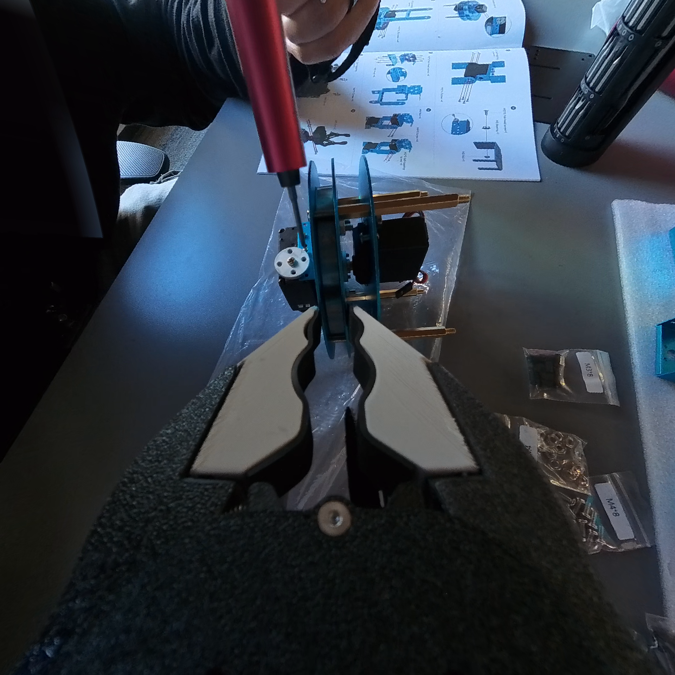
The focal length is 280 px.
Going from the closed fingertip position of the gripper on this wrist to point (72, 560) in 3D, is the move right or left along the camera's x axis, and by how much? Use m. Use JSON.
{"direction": "left", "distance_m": 0.176}

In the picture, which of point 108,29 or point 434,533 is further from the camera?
point 108,29

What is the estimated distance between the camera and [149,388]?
0.228 metres

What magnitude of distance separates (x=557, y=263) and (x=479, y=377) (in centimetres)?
12.6

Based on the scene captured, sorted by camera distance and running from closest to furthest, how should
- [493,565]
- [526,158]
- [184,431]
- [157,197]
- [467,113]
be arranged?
[493,565] → [184,431] → [526,158] → [467,113] → [157,197]

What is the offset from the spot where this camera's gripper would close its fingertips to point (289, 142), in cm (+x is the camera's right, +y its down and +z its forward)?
(-2.1, -7.5, -2.1)

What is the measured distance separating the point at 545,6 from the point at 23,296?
73.7cm

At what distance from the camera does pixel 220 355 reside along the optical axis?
0.769 ft

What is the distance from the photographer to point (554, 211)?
26.1cm

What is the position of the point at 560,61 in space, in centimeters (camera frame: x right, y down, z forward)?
(26.1, -32.4, 33.2)

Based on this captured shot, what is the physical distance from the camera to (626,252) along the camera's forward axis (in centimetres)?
23.7

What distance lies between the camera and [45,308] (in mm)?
344

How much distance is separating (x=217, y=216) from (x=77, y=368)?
185 mm

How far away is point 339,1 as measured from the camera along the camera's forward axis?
18.1 centimetres

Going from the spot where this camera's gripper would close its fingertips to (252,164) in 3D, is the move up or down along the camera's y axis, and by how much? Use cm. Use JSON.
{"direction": "up", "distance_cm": 17.5}

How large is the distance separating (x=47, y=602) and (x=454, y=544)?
11.01 inches

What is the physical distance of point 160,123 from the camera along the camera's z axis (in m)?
0.390

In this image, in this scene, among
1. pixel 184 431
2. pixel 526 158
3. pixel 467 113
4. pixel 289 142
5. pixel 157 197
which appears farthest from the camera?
pixel 157 197

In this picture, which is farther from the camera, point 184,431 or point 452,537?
point 184,431

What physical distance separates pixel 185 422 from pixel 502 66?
1.568ft

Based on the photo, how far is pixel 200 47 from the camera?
314mm

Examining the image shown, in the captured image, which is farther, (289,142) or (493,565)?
(289,142)

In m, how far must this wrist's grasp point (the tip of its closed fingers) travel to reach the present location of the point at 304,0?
0.200

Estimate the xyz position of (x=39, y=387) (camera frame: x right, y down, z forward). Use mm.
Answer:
(-376, 63, 357)

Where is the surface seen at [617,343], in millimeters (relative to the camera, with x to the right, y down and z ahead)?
(212, 4, 214)

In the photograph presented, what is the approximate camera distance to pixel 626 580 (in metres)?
0.165

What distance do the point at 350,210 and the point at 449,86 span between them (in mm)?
320
